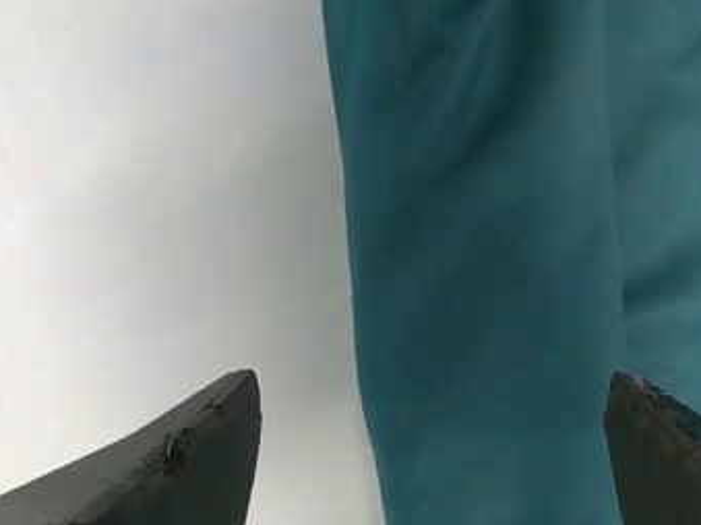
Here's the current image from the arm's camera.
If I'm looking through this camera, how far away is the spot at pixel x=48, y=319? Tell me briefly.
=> That's 20.4 cm.
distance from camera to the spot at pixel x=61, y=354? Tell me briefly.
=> 20.5 cm or so.
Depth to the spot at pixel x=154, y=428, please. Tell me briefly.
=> Looks like 11.8 cm.
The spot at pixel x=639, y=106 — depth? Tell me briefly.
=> Maybe 21.1 cm.
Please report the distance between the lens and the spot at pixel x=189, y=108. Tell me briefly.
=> The spot at pixel x=189, y=108 sits about 20.1 cm away.
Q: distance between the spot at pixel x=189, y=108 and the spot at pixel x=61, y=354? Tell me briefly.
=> 6.8 cm or so.
